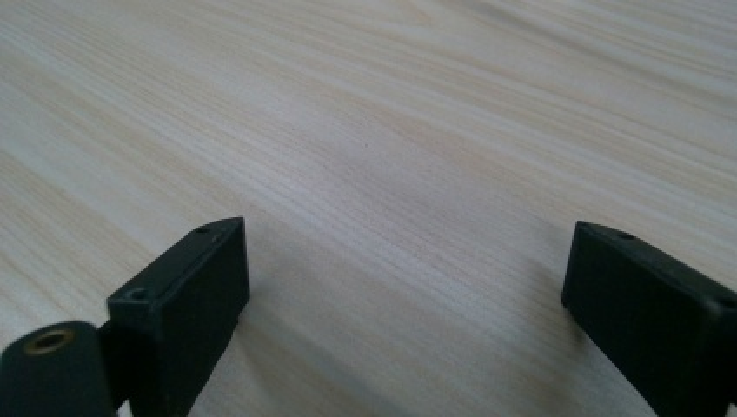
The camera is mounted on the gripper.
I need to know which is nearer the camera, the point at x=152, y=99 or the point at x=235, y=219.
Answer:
The point at x=235, y=219.
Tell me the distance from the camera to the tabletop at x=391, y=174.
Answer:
11.9 cm.
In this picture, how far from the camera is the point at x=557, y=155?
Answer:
12.3 cm.
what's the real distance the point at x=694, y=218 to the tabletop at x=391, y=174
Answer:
9.2 cm.
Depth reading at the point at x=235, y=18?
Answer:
15.6 cm.
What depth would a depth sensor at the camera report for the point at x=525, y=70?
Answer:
14.2 cm.
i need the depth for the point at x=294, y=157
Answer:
12.3 cm.
